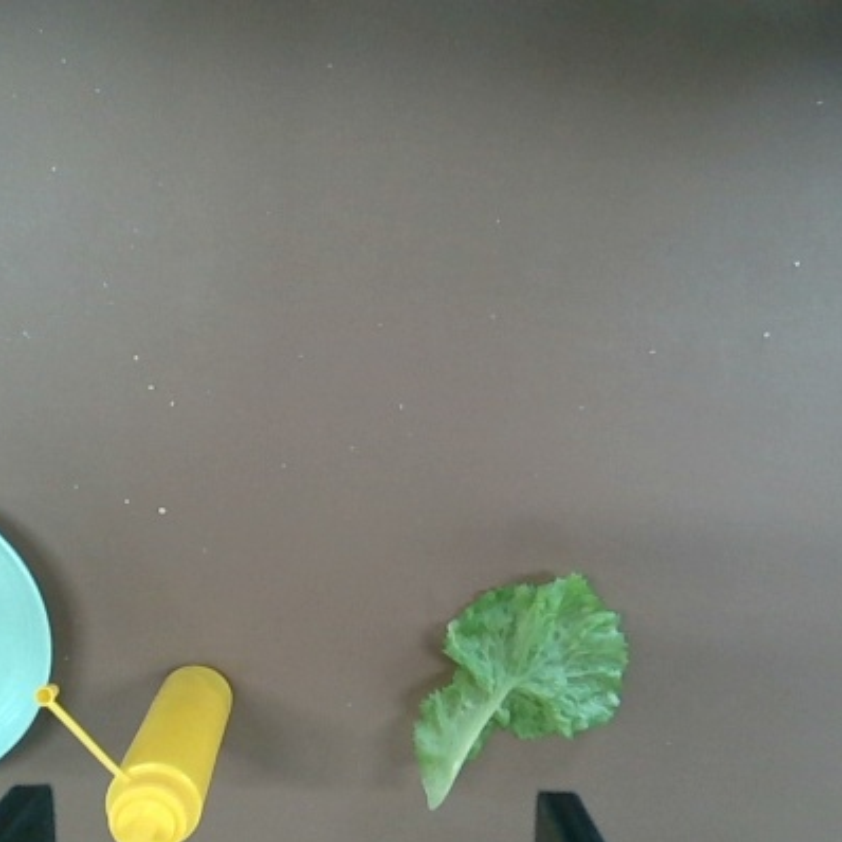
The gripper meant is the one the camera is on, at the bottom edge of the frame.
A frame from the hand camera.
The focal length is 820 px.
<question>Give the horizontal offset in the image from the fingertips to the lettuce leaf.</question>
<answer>right 0.129 meters</answer>
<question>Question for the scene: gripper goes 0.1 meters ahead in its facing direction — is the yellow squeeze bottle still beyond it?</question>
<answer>yes</answer>
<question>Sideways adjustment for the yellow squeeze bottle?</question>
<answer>left 0.081 meters</answer>
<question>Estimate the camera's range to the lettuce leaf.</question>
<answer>approximately 0.523 meters</answer>
